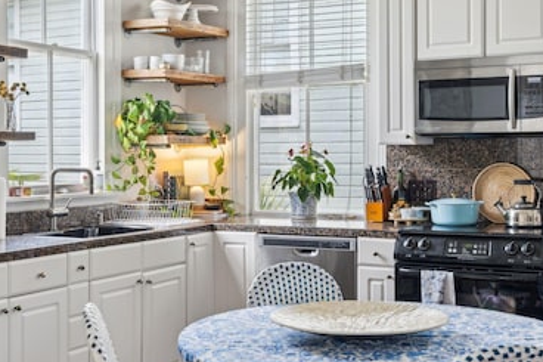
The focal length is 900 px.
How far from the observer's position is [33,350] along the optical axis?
3.92 meters

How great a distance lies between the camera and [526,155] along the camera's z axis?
4.96 metres

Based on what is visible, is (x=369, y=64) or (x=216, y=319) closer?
(x=216, y=319)

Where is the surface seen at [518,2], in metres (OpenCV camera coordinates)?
(1.27, -0.92, 4.63)

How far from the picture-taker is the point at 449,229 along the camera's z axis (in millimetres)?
4580

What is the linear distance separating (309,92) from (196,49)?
0.84 metres

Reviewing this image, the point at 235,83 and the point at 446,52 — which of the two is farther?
the point at 235,83

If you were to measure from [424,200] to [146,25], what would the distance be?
1934 millimetres

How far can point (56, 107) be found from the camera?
195 inches

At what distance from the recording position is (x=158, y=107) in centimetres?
526

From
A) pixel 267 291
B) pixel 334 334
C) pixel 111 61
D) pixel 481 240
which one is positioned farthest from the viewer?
pixel 111 61

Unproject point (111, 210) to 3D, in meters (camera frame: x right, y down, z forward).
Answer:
(-0.93, 0.17, 5.21)

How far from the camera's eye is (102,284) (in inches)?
170

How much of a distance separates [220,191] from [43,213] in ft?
4.71

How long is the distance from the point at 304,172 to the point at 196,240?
77cm

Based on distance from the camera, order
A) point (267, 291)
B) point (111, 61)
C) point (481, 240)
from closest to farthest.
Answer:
point (267, 291)
point (481, 240)
point (111, 61)

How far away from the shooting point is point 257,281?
11.7ft

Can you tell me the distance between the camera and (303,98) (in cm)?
570

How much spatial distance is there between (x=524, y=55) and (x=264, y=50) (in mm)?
1792

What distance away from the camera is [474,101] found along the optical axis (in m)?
4.72

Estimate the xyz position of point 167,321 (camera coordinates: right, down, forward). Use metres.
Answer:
(-0.55, 0.74, 4.79)

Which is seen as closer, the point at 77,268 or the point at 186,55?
the point at 77,268

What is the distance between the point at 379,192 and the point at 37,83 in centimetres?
203
